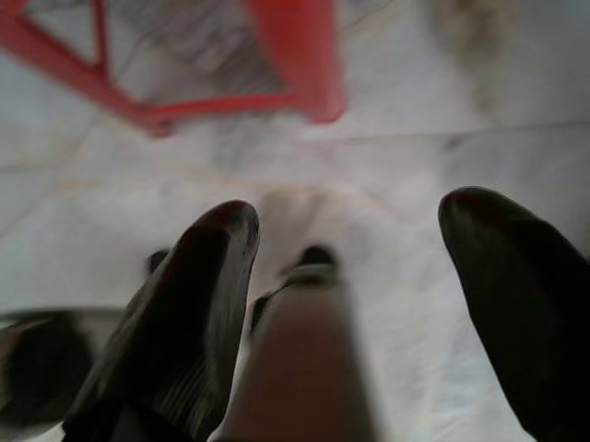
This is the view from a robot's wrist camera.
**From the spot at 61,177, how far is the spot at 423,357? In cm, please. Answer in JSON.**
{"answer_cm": 69.1}

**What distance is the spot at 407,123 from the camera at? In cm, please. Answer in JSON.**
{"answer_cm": 58.4}

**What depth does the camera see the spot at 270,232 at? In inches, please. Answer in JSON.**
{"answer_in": 24.5}

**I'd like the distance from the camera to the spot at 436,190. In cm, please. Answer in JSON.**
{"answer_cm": 59.1}

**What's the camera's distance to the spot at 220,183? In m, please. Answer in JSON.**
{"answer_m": 0.620}

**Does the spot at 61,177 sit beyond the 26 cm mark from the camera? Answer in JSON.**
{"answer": true}

